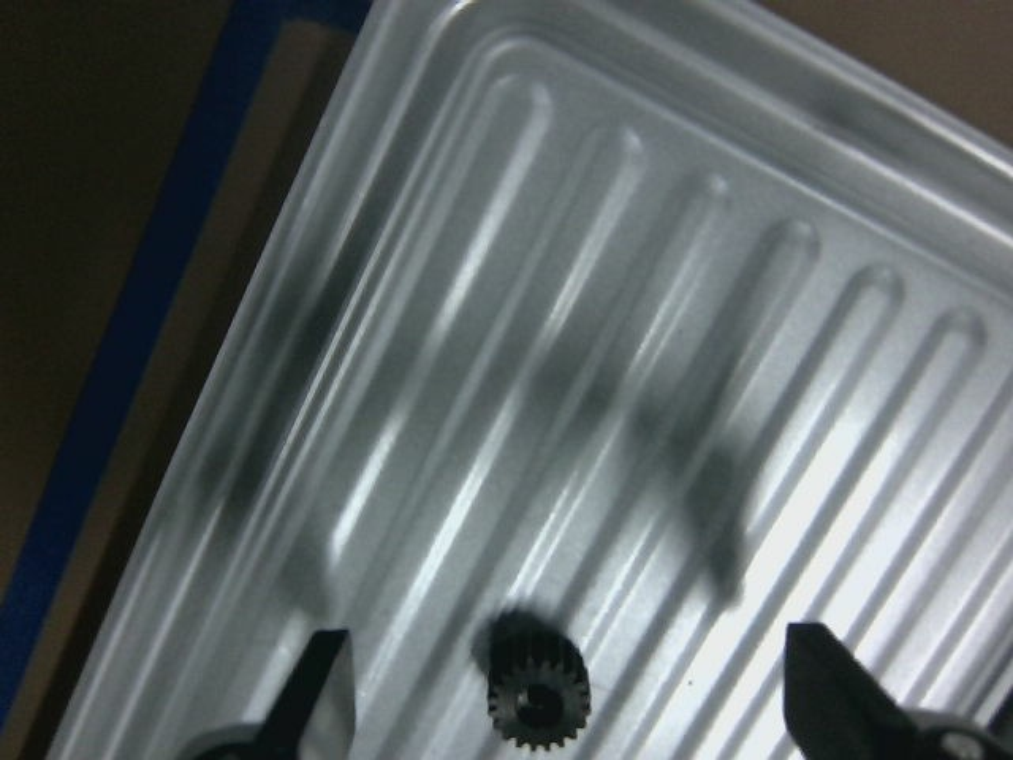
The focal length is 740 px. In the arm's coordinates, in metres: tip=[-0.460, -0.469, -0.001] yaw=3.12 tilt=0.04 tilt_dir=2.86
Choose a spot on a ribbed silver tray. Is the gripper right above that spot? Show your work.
Ribbed silver tray: pixel (621, 341)
Where the gripper would land: (563, 645)
Offset right in the picture ≈ 0.013 m
Offset up in the picture ≈ 0.066 m
Picture right, in the arm's axes = (cos(yaw), sin(yaw)) = (cos(3.12), sin(3.12)) = (-1.000, 0.022)
Picture up, in the arm's axes = (-sin(yaw), cos(yaw)) = (-0.022, -1.000)
Move = offset right · picture right + offset up · picture up = 0.013 · (-1.000, 0.022) + 0.066 · (-0.022, -1.000) = (-0.014, -0.066) m
New position = tip + move = (-0.460, -0.469) + (-0.014, -0.066) = (-0.474, -0.535) m
Distance to move = √((-0.014)² + (-0.066)²) = 0.067 m
Lined up (within 0.02 m)? 0.067 ≥ 0.02, so no
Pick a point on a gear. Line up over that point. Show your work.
Gear: pixel (540, 689)
Where the gripper would land: (563, 645)
Offset right in the picture ≈ -0.006 m
Offset up in the picture ≈ -0.006 m
Picture right, in the arm's axes = (cos(yaw), sin(yaw)) = (cos(3.12), sin(3.12)) = (-1.000, 0.022)
Picture up, in the arm's axes = (-sin(yaw), cos(yaw)) = (-0.022, -1.000)
Move = offset right · picture right + offset up · picture up = -0.006 · (-1.000, 0.022) + (-0.006) · (-0.022, -1.000) = (0.006, 0.006) m
New position = tip + move = (-0.460, -0.469) + (0.006, 0.006) = (-0.454, -0.463) m
Distance to move = √(0.006² + 0.006²) = 0.008 m
Lined up to begin with (within 0.02 m)? 0.008 < 0.02, so yes
